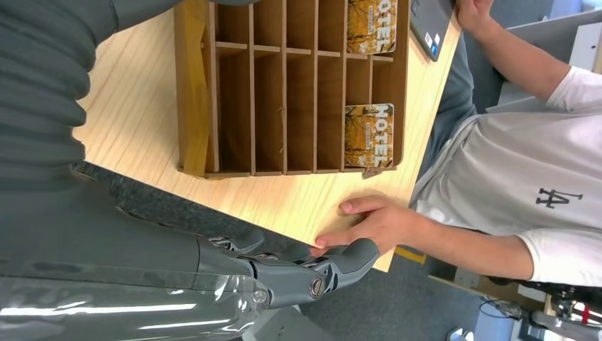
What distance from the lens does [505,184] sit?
2.192ft

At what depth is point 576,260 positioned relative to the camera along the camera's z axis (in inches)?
20.79

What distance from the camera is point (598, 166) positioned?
0.570 meters
